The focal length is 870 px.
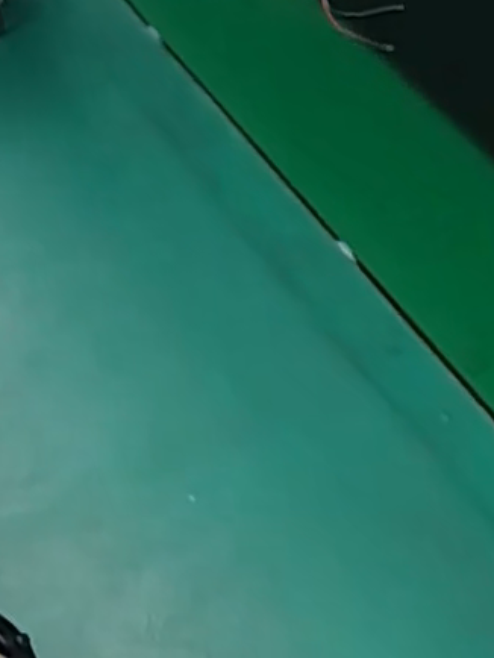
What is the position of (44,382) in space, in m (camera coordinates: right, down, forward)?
(-0.123, 0.032, 0.521)

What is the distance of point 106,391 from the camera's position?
0.517 metres

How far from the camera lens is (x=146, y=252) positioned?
575 millimetres

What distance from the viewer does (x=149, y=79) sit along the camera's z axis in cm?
64.2

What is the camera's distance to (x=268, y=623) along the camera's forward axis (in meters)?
0.458

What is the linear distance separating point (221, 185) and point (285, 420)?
18.1 cm

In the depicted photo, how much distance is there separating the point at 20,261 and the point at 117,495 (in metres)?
0.180

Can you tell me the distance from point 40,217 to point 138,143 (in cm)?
9.3

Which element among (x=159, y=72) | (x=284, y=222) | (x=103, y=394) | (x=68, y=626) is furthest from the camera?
(x=159, y=72)

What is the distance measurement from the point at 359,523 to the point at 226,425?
90mm

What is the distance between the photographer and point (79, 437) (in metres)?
0.500

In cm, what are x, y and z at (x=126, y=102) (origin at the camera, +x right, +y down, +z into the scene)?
(-9.0, -17.0, 63.6)

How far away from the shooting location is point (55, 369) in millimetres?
526

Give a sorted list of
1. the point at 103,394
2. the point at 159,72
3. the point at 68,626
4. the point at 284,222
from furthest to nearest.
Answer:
1. the point at 159,72
2. the point at 284,222
3. the point at 103,394
4. the point at 68,626

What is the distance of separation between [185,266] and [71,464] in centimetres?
15.3

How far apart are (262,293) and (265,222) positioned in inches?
2.20

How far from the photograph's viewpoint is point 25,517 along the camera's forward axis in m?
0.475

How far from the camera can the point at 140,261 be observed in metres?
0.570

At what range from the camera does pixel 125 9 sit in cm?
68.7

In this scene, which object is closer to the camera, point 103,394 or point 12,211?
point 103,394

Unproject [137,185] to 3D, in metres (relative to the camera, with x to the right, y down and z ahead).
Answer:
(-0.077, -0.101, 0.602)

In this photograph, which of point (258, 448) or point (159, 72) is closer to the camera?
point (258, 448)

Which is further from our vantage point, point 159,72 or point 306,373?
point 159,72
